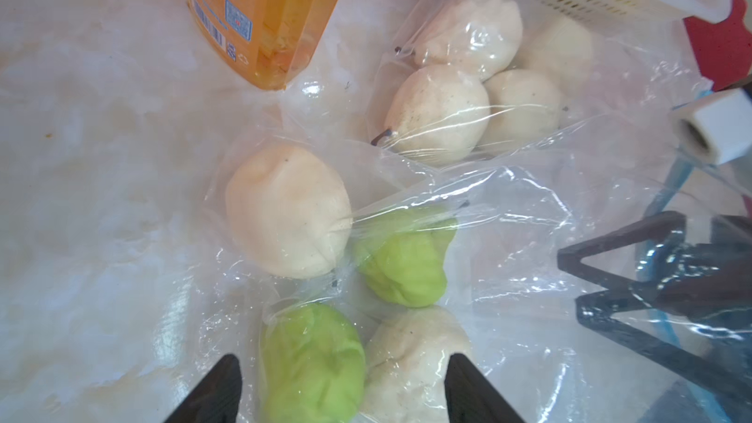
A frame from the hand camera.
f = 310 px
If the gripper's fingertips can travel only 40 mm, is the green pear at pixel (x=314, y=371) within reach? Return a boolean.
false
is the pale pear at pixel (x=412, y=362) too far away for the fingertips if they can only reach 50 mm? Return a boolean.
true
